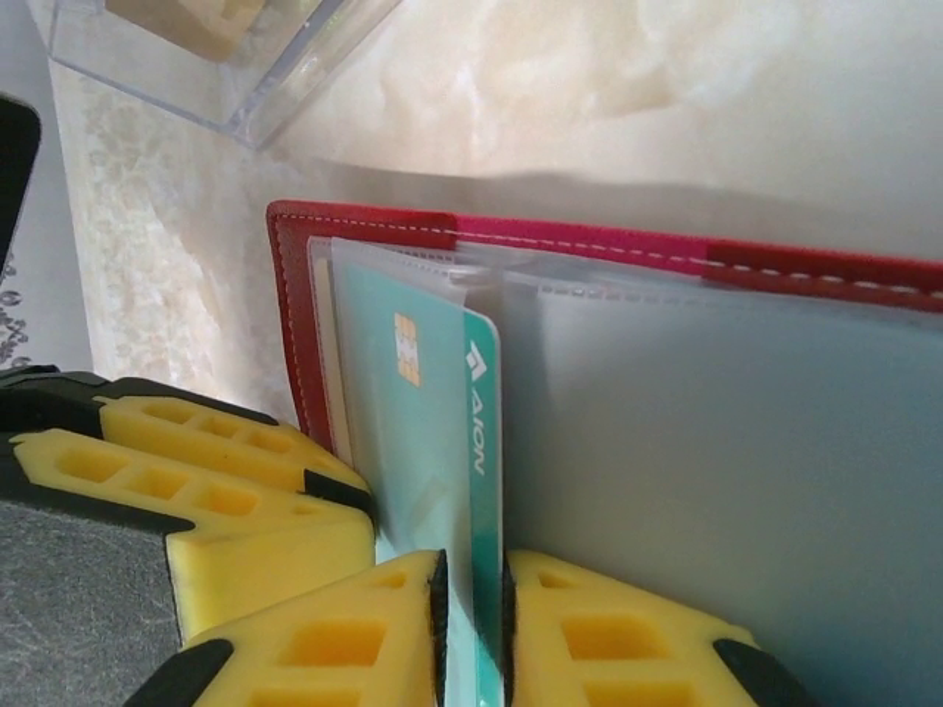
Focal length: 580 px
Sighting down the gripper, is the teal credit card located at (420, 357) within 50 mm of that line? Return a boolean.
true

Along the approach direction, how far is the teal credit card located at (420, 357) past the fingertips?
The teal credit card located at (420, 357) is 18 mm ahead.

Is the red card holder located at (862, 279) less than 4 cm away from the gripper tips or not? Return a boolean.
false

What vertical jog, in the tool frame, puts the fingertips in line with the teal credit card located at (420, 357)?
The up/down offset of the teal credit card located at (420, 357) from the tool axis, in the tool frame, is 31 mm up.

